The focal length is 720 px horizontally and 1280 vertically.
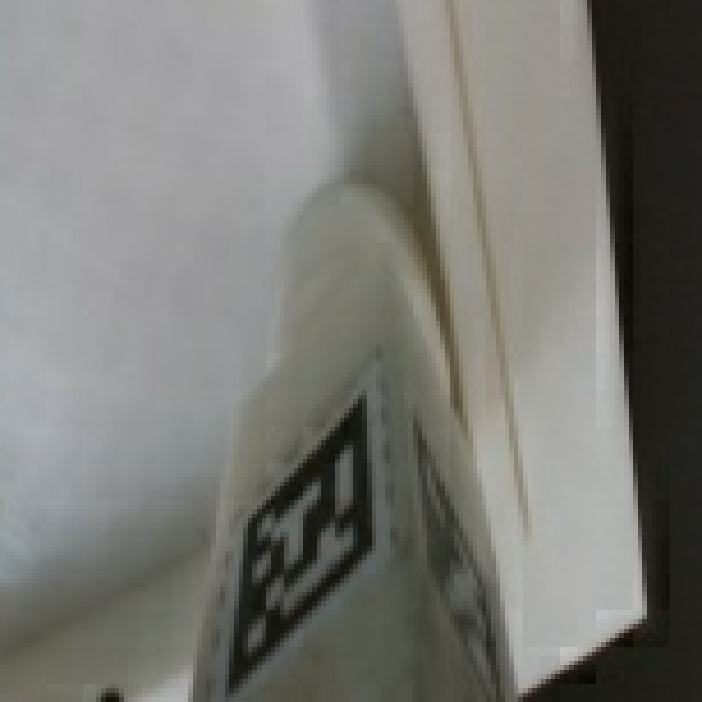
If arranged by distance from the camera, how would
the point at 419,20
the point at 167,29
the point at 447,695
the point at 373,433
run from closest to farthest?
the point at 447,695 → the point at 373,433 → the point at 419,20 → the point at 167,29

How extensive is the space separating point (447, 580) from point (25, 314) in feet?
0.34

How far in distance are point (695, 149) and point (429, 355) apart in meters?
0.07

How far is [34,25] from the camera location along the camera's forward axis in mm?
139

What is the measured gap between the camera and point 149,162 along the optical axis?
0.15 metres

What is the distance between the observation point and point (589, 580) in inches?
5.60

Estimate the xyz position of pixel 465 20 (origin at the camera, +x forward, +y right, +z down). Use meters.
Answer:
(0.116, 0.018, -0.030)

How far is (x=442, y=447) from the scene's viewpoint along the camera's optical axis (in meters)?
0.11

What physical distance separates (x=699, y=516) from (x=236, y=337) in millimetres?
113

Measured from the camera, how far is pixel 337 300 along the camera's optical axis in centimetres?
11.9

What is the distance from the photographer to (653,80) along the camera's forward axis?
149 millimetres

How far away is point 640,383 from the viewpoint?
0.16 metres

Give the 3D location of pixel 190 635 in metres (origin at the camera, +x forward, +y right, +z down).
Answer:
(0.149, -0.033, 0.033)

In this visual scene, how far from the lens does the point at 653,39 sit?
0.15 m

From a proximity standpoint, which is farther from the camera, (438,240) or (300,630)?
(438,240)

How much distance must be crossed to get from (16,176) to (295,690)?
0.325 ft

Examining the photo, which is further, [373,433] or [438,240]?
[438,240]

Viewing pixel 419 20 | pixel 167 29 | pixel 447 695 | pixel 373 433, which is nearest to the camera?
pixel 447 695

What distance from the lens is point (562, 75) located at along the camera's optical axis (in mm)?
118

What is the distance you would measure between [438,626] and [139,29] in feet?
0.32

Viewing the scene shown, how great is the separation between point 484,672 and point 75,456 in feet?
0.34

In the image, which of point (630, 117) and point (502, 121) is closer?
point (502, 121)

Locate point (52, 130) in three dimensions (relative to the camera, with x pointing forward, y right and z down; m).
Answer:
(0.144, -0.057, -0.024)
